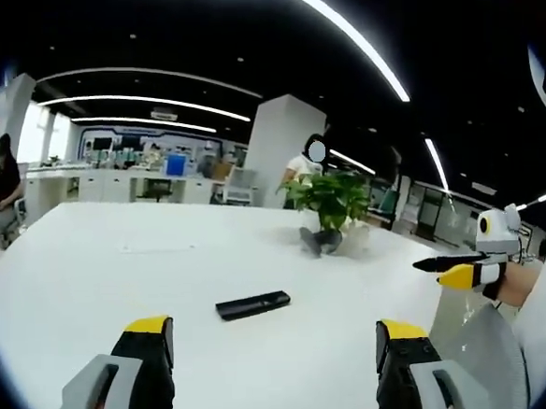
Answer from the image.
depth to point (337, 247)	714 millimetres
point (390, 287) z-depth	487 millimetres
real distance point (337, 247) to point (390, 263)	256 millimetres
